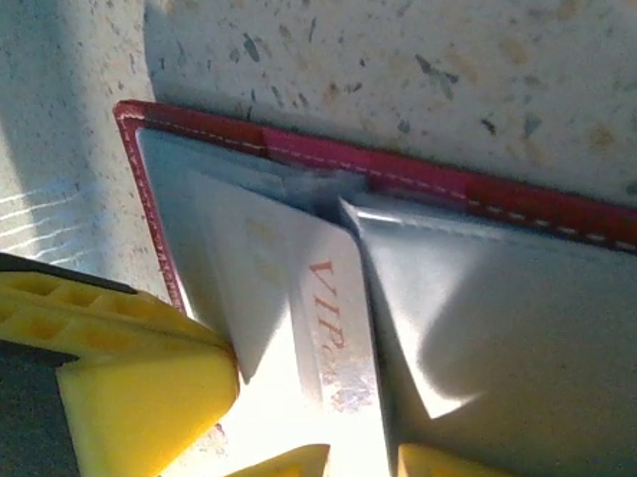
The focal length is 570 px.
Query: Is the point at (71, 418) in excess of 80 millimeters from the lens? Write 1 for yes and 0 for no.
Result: 1
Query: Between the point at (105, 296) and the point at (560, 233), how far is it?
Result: About 114 millimeters
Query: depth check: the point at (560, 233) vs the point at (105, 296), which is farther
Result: The point at (105, 296)
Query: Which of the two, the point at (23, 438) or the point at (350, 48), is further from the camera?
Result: The point at (23, 438)
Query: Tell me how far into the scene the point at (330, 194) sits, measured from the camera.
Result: About 87 millimeters
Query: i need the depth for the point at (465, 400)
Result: About 79 millimeters
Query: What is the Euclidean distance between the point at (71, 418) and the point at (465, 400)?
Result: About 74 millimeters
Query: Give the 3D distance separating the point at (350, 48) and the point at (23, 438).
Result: About 92 millimeters
